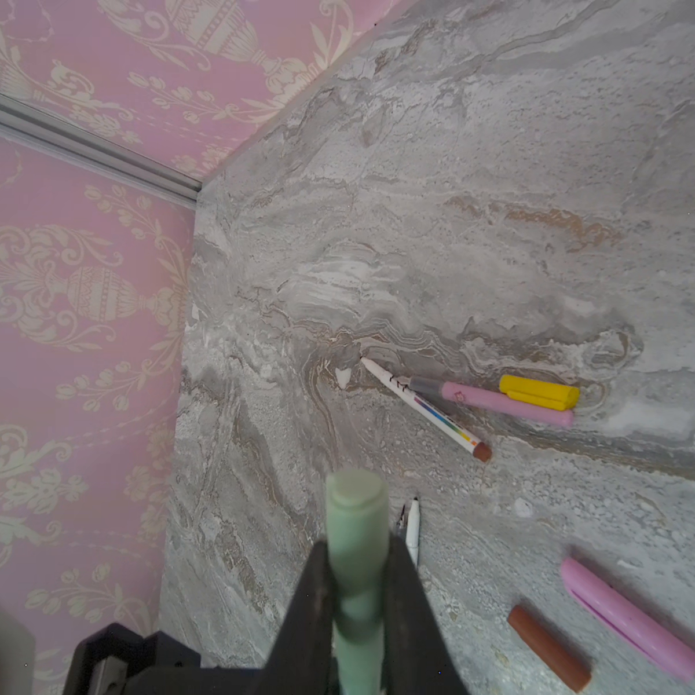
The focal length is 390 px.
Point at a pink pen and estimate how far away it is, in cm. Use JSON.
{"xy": [496, 401], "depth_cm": 24.2}
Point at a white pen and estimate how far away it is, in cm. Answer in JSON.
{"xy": [415, 505], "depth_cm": 27.8}
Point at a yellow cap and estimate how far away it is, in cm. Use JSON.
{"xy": [558, 397], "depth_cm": 21.6}
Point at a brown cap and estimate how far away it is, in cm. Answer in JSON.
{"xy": [534, 635], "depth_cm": 21.1}
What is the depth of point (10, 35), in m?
0.44
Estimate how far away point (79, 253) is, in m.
0.60
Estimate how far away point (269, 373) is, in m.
0.44
